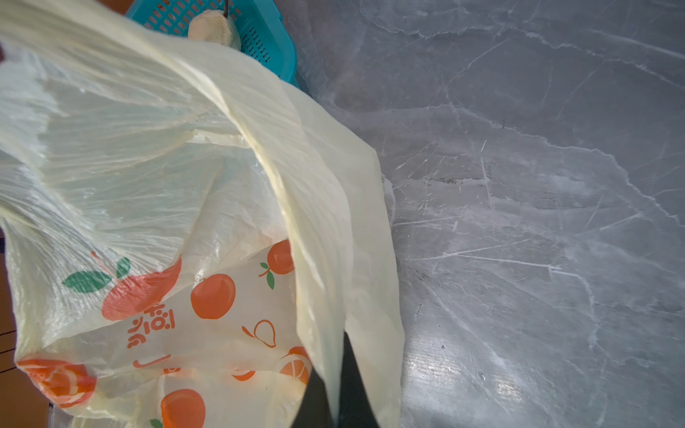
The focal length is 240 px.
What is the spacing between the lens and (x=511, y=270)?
24.2 cm

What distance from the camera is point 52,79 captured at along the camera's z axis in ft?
0.212

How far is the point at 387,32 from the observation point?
0.303m

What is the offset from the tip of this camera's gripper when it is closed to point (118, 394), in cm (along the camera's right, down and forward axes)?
(-16.0, 7.6, 8.1)

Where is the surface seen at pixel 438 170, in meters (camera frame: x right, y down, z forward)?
(0.118, -0.041, 0.272)

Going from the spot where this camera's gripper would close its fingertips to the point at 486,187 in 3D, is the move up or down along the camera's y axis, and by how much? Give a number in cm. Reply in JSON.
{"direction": "up", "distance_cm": 7.2}

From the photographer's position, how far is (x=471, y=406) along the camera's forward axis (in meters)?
0.248

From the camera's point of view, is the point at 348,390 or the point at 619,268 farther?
the point at 619,268

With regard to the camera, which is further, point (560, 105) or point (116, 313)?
point (560, 105)

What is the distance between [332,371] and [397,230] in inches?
8.94

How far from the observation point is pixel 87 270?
0.453 feet

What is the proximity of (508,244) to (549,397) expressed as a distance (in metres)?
0.135

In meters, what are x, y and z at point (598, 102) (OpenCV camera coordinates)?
(0.247, -0.093, 0.224)

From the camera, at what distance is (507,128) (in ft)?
0.819

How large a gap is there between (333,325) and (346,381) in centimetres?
1.5

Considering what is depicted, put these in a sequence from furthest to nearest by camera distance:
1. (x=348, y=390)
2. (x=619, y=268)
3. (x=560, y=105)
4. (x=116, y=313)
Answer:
1. (x=560, y=105)
2. (x=619, y=268)
3. (x=116, y=313)
4. (x=348, y=390)

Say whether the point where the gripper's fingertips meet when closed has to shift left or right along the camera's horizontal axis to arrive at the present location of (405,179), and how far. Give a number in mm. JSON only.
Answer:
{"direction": "right", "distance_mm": 83}

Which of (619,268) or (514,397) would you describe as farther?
(514,397)

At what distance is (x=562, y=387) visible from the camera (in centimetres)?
22.3

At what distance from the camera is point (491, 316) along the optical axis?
0.807 feet

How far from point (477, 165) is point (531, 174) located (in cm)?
4.8

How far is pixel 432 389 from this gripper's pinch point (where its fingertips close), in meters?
0.239

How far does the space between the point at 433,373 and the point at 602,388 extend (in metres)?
0.140

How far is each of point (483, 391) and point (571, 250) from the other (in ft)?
0.508

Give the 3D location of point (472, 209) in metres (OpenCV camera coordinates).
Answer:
(0.147, 0.000, 0.258)

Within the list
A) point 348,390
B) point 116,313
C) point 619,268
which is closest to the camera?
point 348,390

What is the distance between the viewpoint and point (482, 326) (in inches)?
9.78
